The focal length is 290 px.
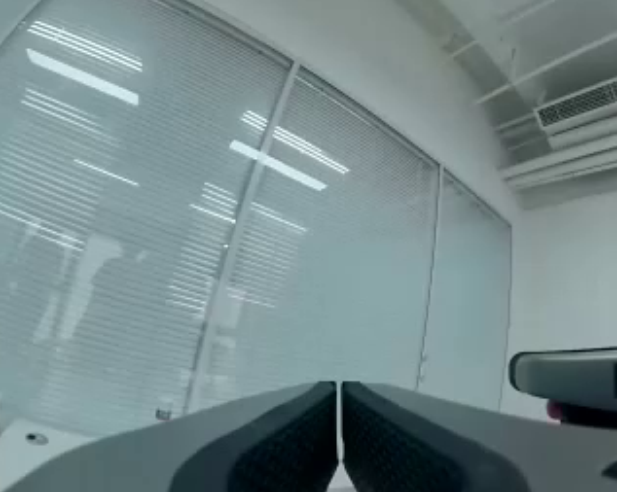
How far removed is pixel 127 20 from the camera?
3.060ft

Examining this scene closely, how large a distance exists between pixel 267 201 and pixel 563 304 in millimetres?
2380

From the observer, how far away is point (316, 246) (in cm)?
125.4

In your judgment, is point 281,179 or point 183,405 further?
point 281,179

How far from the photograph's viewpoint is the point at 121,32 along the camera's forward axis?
0.92m

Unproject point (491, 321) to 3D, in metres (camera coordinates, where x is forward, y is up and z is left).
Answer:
(1.917, -0.575, -1.354)

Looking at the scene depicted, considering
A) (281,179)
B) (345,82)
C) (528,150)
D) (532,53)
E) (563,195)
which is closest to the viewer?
(281,179)

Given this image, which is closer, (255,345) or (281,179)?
(255,345)

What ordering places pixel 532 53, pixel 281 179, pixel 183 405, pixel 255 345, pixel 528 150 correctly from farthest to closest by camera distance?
pixel 528 150 → pixel 532 53 → pixel 281 179 → pixel 255 345 → pixel 183 405

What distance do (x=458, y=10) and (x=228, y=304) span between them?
2.54 metres

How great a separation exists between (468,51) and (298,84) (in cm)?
187.1

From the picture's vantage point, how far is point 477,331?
180.4cm

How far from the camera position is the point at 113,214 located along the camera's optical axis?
2.875 ft

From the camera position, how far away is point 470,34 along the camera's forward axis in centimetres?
183.7

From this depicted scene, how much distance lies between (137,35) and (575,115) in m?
2.75

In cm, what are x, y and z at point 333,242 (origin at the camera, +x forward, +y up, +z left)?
(130.2, 1.7, -11.2)

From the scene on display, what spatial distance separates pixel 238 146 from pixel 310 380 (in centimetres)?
99.2

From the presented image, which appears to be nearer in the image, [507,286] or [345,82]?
[345,82]

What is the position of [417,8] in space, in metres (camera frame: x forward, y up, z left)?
(1.898, 1.945, -0.858)

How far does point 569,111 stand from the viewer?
161.8 centimetres

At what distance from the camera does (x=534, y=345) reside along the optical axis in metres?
1.91

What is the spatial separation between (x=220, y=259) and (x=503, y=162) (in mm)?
2734

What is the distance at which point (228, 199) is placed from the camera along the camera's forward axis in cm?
108.8
